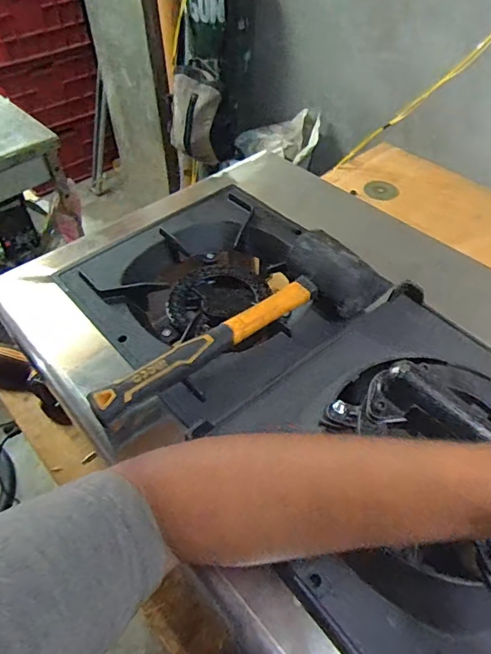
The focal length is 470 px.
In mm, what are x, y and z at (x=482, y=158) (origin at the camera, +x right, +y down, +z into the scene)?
(587, -416, 1164)

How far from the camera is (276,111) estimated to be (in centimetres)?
146.5

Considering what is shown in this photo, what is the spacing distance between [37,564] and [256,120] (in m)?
1.483

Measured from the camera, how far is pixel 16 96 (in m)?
1.778

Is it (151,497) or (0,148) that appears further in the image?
(0,148)

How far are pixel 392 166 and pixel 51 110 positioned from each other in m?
1.369

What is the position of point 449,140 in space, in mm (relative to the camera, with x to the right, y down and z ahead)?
(517, -472, 1189)

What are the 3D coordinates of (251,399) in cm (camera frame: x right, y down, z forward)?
(0.6, 6.8, 44.4)

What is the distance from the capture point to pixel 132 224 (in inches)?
25.75

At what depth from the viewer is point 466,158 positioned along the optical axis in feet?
3.913

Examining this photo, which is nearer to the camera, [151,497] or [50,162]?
[151,497]

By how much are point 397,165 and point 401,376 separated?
106.9 centimetres

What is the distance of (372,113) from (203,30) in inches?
21.22

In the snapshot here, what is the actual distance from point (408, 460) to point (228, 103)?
53.34 inches

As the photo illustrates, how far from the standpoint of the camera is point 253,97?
4.835 feet

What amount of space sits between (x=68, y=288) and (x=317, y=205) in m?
0.365

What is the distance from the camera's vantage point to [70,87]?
77.69 inches

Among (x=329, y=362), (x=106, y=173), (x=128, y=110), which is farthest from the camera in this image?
(x=106, y=173)

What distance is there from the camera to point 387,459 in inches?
9.91

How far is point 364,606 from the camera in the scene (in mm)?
334

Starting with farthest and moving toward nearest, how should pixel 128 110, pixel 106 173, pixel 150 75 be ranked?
pixel 106 173
pixel 128 110
pixel 150 75

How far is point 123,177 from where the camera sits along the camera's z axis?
87.06 inches

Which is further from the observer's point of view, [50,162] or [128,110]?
[128,110]
